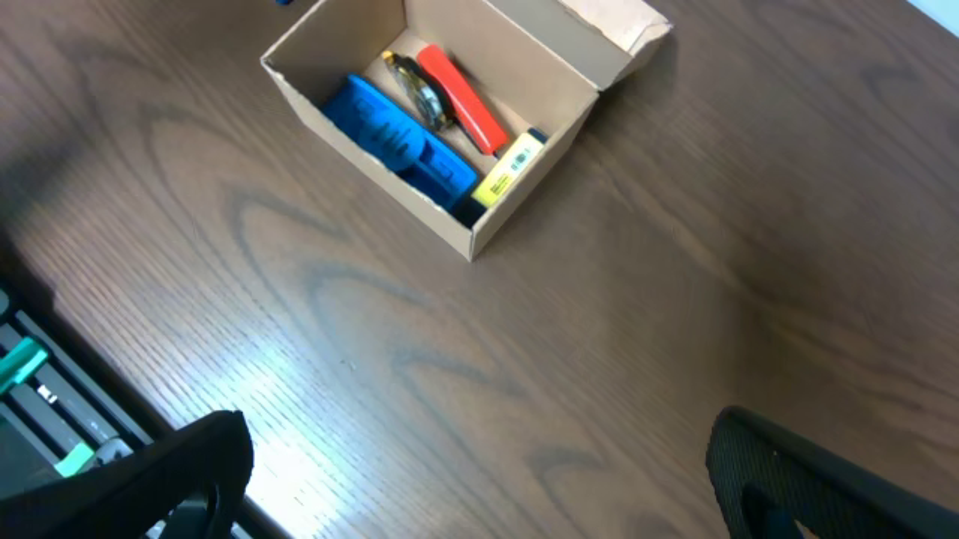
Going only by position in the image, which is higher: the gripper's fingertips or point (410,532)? The gripper's fingertips
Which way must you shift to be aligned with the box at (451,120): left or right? Left
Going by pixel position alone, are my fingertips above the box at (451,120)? No
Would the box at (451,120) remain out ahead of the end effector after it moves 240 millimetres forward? Yes
